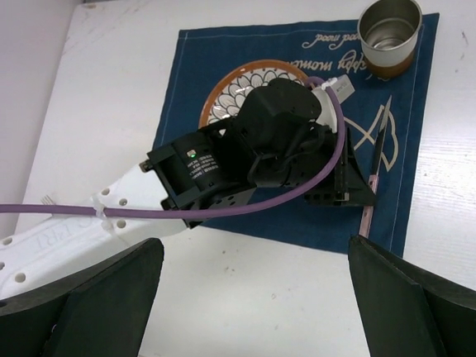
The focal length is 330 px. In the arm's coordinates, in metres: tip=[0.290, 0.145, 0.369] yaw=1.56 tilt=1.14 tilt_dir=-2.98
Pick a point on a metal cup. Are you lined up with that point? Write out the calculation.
Metal cup: at (390, 24)
Where the gripper would land if lowered straight down: (348, 265)
Gap right in the image ≈ 0.089 m
Gap up in the image ≈ 0.328 m
Image right, in the arm's axes = (cos(yaw), sin(yaw)) = (cos(1.56), sin(1.56)) = (0.011, 1.000)
Image up, in the arm's axes = (-sin(yaw), cos(yaw)) = (-1.000, 0.011)
Move = gap right × image right + gap up × image up = 0.089 × (0.011, 1.000) + 0.328 × (-1.000, 0.011) = (-0.327, 0.093) m
New position = tip + move = (0.290, 0.145) + (-0.327, 0.093) = (-0.037, 0.238) m
Length of the move = √((-0.327)² + 0.093²) = 0.340 m
Lined up (within 0.02 m)? 0.340 ≥ 0.02, so no
